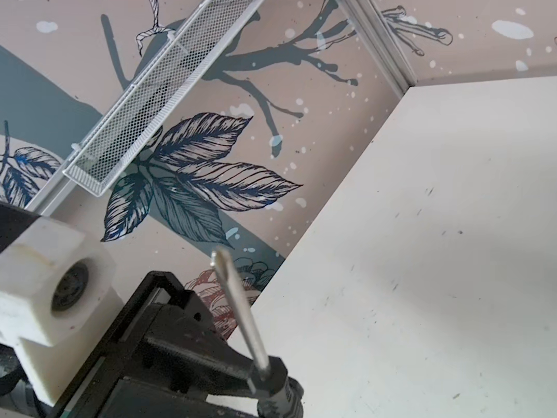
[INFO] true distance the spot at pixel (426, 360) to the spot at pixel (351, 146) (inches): 20.4
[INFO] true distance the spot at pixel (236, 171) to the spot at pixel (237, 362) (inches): 22.1
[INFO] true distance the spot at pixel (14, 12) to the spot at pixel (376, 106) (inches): 24.3
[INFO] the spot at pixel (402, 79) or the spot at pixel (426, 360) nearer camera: spot at pixel (426, 360)
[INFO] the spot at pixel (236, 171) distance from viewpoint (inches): 28.0
